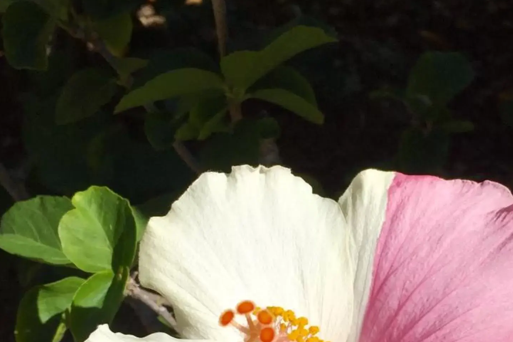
depth of the green leaf seen at <269, 55>
Around 0.464 meters.
